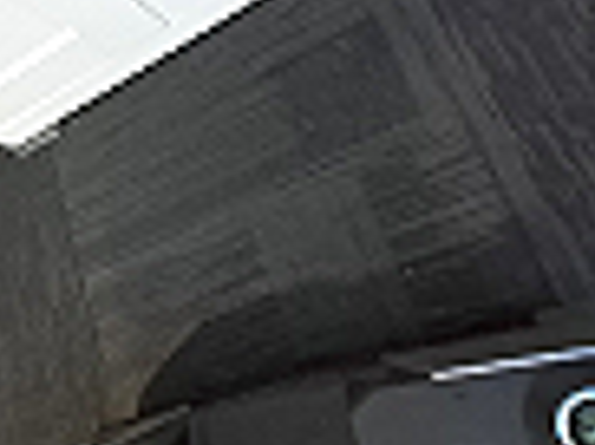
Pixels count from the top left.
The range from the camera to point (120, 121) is 937 millimeters.
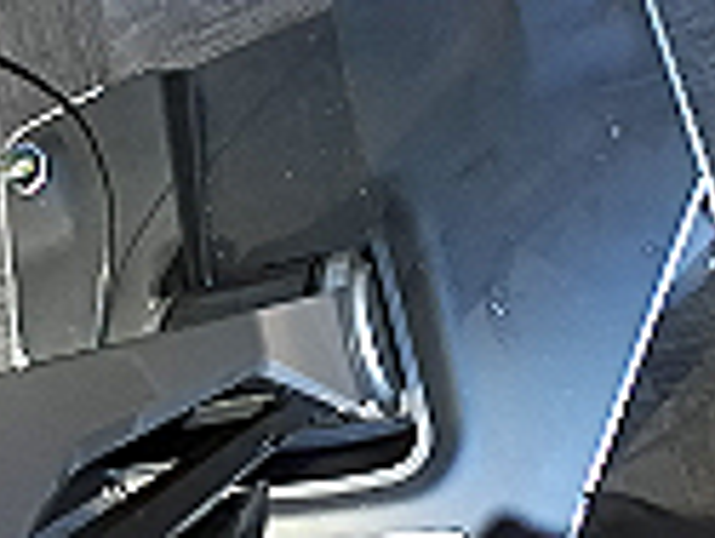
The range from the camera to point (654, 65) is 359 millimeters.
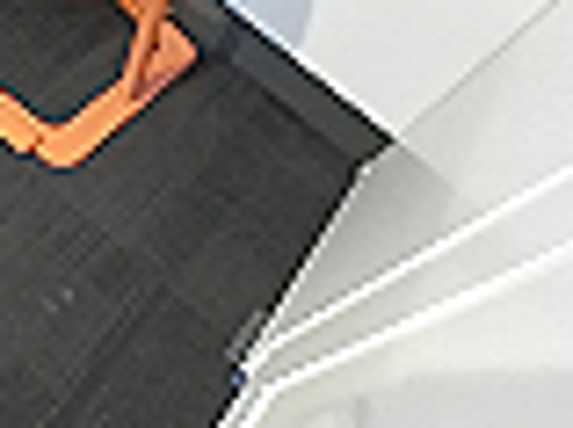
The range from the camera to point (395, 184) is 1038 millimeters.
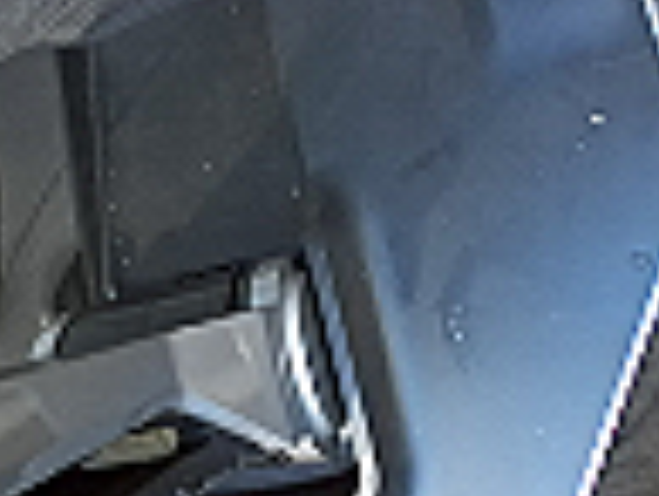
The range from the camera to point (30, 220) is 482 millimeters.
